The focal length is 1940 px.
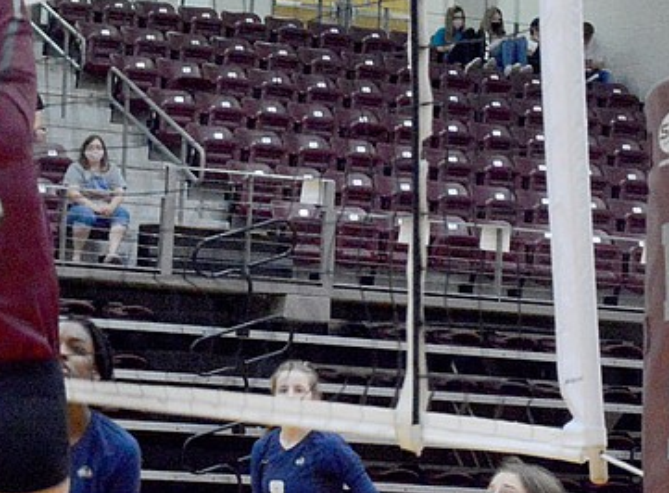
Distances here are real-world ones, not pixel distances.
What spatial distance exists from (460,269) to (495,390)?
1540 millimetres

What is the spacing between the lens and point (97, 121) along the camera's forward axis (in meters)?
17.8

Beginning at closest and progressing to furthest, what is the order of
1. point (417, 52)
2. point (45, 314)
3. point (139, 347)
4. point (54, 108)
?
point (45, 314)
point (417, 52)
point (139, 347)
point (54, 108)

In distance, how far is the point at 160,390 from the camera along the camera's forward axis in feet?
14.7

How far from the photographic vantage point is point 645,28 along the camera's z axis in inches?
848

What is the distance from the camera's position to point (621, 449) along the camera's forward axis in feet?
51.3

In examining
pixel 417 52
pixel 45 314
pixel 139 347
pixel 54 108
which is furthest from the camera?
pixel 54 108

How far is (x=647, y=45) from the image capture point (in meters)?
21.5

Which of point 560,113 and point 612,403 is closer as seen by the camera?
point 560,113

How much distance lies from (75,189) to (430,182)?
3962mm

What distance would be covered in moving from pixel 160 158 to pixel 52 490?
1374 centimetres

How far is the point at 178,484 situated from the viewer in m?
14.9

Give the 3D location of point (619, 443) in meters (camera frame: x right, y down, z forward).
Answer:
(2.31, 1.60, 15.68)

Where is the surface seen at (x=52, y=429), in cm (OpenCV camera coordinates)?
(-51, 33, 347)

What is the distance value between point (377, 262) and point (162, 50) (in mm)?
4254

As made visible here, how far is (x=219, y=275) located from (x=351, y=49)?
18.1 ft

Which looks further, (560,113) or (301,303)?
(301,303)

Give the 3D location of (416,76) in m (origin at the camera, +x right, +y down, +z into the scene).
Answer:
(0.18, -0.37, 4.25)

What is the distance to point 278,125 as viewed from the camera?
17515 mm

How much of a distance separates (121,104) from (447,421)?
45.0ft

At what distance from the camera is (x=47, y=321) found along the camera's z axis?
3514mm

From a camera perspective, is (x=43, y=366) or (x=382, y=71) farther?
(x=382, y=71)

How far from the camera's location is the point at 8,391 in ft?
11.3
